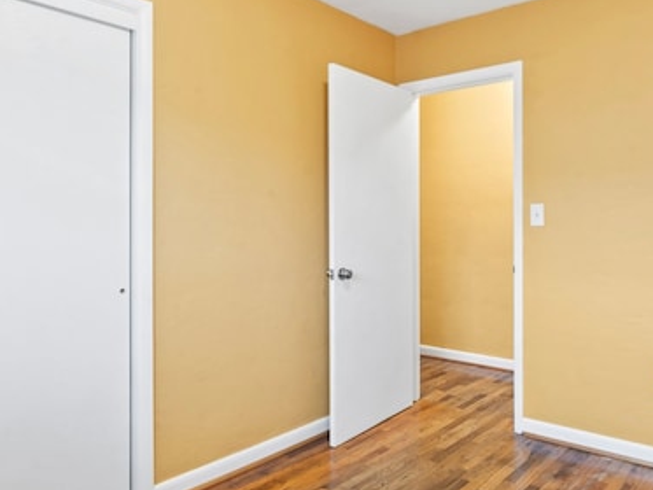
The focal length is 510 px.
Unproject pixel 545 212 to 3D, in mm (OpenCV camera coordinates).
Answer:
(1250, -184, 2755)

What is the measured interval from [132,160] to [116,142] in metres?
0.09

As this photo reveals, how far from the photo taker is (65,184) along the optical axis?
2162 mm

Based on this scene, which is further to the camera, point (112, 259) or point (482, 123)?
point (482, 123)

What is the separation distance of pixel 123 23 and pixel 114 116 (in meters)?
0.39

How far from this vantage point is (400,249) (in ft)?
10.9

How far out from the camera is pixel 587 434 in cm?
262

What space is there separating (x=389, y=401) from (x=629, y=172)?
1.96 m

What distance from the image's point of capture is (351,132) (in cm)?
297

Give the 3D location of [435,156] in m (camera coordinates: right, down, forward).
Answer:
(0.99, -0.80, 4.51)

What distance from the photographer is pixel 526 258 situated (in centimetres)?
284

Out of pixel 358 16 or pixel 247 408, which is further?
pixel 358 16

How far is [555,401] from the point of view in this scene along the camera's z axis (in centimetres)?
275

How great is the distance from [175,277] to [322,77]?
1413mm

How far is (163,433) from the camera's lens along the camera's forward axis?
8.03ft

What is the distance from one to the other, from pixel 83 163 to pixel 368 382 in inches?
73.8

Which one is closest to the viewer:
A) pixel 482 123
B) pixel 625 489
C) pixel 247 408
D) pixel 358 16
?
pixel 625 489

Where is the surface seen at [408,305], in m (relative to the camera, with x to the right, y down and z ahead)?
(0.56, 0.40, 3.40)

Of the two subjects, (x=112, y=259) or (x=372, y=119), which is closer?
(x=112, y=259)

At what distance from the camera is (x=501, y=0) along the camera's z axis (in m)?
2.80

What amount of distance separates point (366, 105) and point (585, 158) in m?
1.30

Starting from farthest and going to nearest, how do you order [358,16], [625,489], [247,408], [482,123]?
[482,123]
[358,16]
[247,408]
[625,489]

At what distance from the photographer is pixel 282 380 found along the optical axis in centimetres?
288
